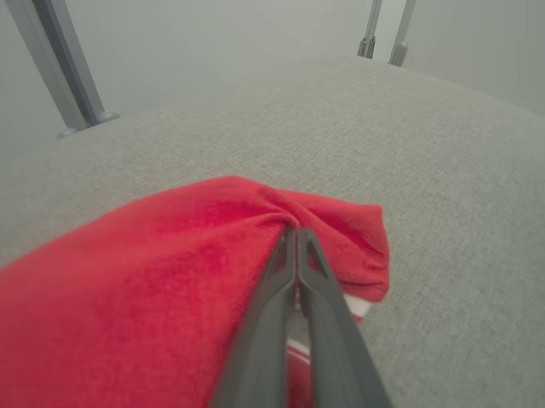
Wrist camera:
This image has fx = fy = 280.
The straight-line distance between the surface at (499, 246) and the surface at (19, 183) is 31.0 centimetres.
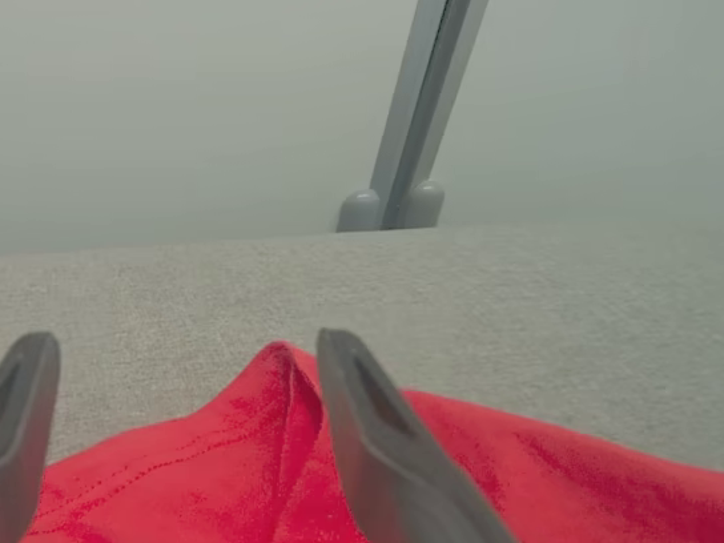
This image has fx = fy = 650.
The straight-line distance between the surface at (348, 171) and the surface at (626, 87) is 30.0 centimetres.
